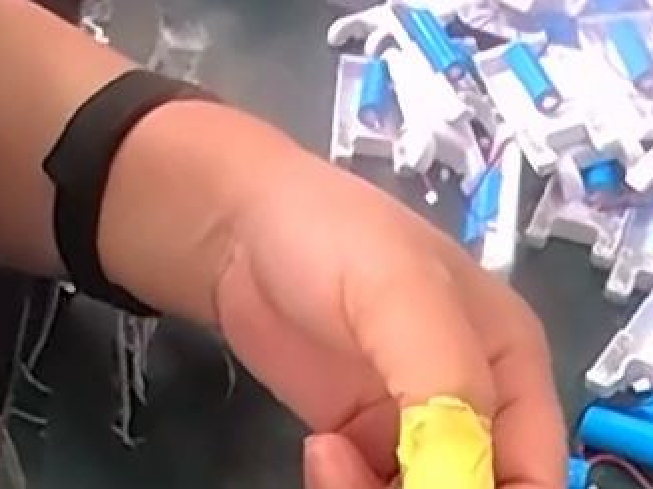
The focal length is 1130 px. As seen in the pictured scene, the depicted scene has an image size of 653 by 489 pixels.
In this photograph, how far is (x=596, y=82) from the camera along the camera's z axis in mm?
540

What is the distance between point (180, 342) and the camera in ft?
1.36

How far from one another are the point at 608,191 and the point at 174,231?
0.26m

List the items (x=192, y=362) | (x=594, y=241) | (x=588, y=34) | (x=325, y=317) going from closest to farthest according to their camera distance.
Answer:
1. (x=325, y=317)
2. (x=192, y=362)
3. (x=594, y=241)
4. (x=588, y=34)

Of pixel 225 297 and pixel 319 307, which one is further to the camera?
pixel 225 297

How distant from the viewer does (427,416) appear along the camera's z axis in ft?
0.81

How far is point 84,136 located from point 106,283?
1.84 inches

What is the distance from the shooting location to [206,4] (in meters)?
0.69

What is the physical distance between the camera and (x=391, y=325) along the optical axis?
0.845 feet

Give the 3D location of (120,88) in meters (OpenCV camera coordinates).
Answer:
(-0.065, -0.049, 0.355)

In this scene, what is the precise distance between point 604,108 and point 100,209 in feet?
0.86

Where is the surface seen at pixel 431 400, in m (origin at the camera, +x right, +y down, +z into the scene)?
(0.022, 0.034, 0.244)

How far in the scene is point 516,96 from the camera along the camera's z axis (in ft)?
1.81

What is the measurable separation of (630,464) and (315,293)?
0.519 ft

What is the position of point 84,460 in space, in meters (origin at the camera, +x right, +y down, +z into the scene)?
(-0.079, 0.071, 0.370)

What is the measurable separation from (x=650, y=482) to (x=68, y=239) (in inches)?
8.09

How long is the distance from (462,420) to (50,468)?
0.17m

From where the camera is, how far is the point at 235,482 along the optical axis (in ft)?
1.22

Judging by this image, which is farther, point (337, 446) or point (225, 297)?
point (225, 297)

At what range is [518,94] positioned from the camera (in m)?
0.55

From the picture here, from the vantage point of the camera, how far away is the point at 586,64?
55.8 cm

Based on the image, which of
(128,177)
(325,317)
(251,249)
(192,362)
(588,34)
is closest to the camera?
(325,317)

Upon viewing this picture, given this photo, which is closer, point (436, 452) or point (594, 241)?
point (436, 452)
